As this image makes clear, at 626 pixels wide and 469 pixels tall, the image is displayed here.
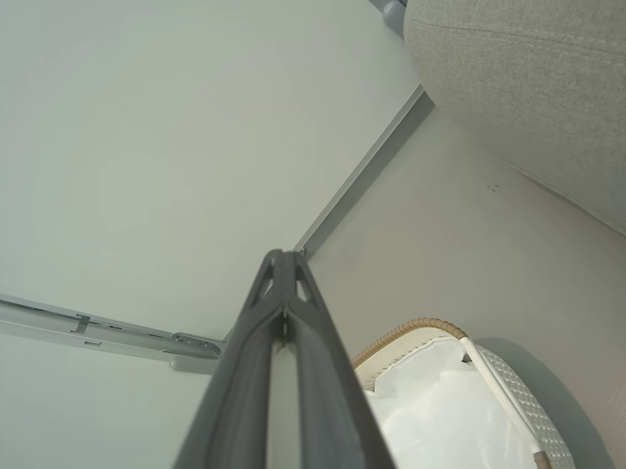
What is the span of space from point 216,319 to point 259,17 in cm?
80.0

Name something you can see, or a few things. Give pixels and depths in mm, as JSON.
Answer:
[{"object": "basket", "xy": [499, 391], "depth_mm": 304}]

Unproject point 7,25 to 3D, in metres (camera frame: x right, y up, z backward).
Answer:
(-0.474, 0.330, -0.446)

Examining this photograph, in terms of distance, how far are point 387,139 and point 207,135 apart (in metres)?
0.403

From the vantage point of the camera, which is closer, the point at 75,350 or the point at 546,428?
the point at 546,428

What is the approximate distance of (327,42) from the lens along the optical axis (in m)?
0.622

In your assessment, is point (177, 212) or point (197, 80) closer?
point (197, 80)

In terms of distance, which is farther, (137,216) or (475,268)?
(137,216)

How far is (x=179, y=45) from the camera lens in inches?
21.91

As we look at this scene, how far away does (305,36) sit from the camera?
60.7 centimetres

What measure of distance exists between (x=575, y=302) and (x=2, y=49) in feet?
3.019

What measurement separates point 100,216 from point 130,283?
8.59 inches

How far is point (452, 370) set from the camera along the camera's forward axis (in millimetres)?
444

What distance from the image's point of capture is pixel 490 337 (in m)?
0.495

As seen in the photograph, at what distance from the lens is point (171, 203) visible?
720 millimetres

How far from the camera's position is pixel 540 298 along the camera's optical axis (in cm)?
46.6

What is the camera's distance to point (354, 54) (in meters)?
0.647

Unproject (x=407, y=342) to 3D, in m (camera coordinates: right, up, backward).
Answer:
(0.129, -0.148, -0.443)
